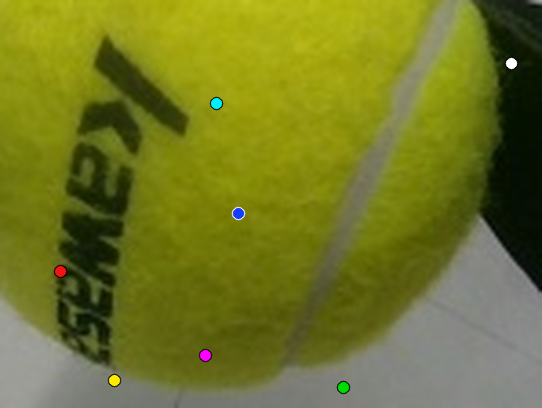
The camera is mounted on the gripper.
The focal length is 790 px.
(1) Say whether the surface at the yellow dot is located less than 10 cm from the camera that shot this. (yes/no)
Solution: No
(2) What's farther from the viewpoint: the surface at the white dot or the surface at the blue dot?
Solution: The surface at the white dot
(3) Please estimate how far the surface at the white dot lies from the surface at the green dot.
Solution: About 11.8 cm
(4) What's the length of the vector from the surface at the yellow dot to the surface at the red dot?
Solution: About 10.3 cm
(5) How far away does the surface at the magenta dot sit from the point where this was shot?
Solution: About 9.1 cm
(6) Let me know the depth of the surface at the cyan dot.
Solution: About 7.6 cm
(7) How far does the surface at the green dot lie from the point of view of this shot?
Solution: About 20.1 cm
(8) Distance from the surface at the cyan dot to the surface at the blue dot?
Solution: About 1.1 cm
